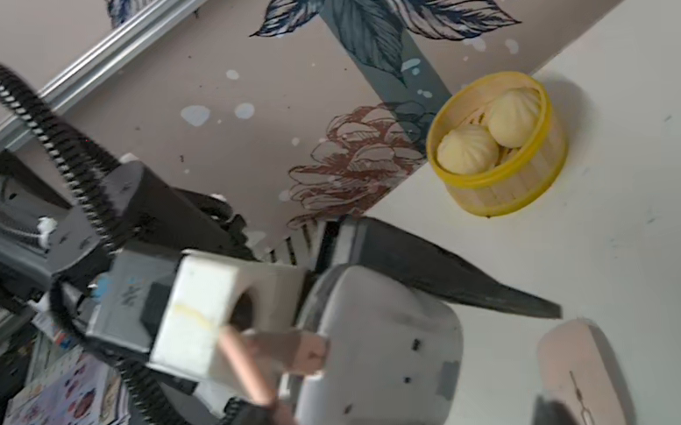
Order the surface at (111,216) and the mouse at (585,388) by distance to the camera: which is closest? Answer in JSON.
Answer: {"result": "surface at (111,216)"}
